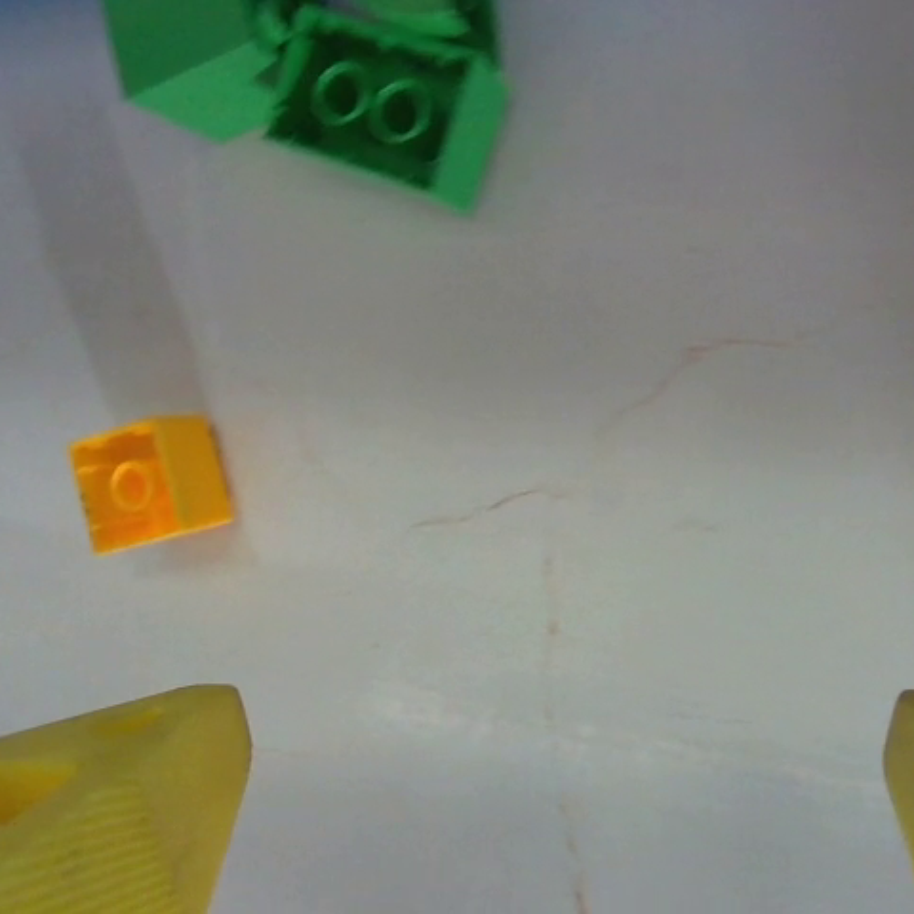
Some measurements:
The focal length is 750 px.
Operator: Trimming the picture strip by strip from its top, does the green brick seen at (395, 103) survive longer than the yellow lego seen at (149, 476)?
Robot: no
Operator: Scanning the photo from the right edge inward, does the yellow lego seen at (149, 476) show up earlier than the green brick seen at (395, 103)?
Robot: no
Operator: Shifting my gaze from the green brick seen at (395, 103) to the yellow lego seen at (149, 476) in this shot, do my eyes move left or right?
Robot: left
